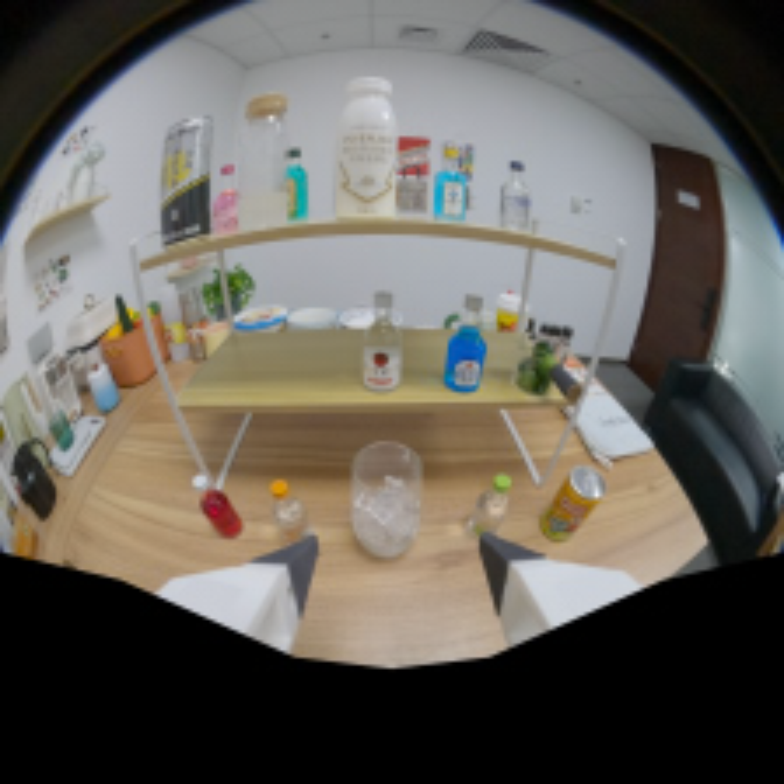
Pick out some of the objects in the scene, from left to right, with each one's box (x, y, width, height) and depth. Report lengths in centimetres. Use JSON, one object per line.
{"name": "two-tier wooden shelf", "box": [130, 220, 496, 260], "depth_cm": 35.2}
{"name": "red liquid bottle", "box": [192, 476, 50, 60], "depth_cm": 28.9}
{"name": "clear bottle orange cap", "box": [270, 480, 20, 17], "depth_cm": 27.9}
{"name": "blue liquor bottle", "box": [287, 147, 21, 73], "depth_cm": 27.3}
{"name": "glass with ice", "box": [354, 441, 70, 115], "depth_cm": 31.2}
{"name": "white bottle", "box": [364, 290, 38, 102], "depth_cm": 28.3}
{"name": "blue liquor bottle", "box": [434, 144, 32, 76], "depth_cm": 28.3}
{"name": "blue liquor bottle", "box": [444, 294, 42, 98], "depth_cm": 29.1}
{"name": "clear liquor bottle", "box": [466, 472, 45, 64], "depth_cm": 29.7}
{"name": "clear bottle green cap", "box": [494, 472, 17, 22], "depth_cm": 28.8}
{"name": "white bottle", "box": [500, 161, 32, 70], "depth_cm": 29.3}
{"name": "yellow soda can", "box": [539, 466, 67, 76], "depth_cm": 28.1}

